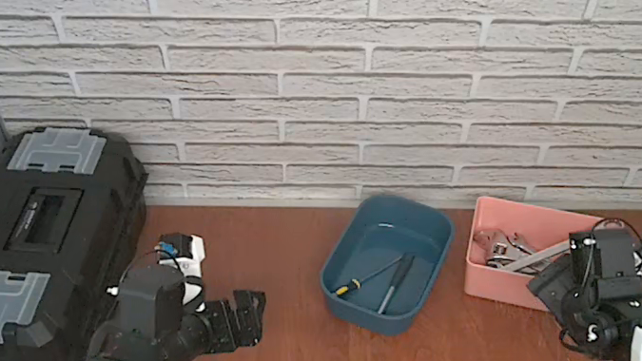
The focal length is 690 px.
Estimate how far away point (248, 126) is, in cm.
114.1
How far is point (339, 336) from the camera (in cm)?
105.8
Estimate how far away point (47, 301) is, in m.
0.886
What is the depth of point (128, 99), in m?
1.104
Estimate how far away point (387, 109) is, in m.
1.123
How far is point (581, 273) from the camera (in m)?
0.747
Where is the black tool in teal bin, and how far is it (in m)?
(397, 262), 1.143 m
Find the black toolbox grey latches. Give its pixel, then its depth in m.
(15, 304), 0.866 m
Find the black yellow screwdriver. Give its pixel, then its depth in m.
(350, 284), 1.105 m
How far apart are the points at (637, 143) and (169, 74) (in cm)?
78.2
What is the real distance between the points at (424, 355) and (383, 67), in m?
0.445
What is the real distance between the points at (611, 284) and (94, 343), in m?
0.536
